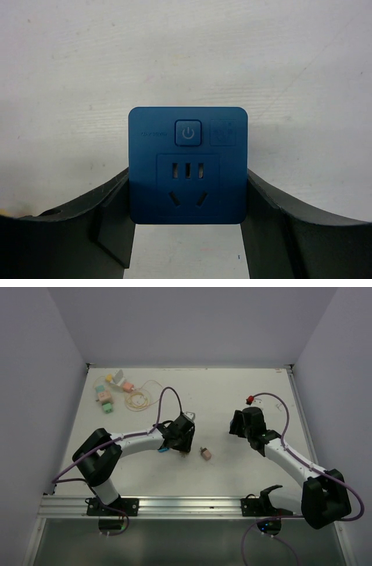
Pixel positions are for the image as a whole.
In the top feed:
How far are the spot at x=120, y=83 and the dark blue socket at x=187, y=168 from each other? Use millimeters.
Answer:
172
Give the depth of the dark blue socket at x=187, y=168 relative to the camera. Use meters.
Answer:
0.111
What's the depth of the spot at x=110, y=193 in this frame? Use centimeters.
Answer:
9.6
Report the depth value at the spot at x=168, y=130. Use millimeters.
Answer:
109
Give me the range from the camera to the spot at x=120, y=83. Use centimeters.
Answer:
24.6
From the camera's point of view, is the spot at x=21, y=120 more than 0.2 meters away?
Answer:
Yes.
